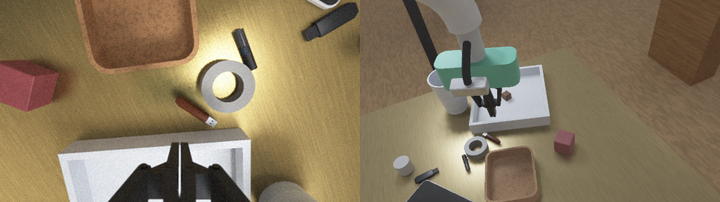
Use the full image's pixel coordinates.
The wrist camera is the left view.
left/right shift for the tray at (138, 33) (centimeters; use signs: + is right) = -4.3
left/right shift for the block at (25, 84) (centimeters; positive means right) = -14.4
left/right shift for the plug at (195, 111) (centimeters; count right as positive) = +1.7
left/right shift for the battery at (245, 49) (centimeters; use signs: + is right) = +6.7
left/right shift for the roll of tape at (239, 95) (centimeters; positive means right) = +6.3
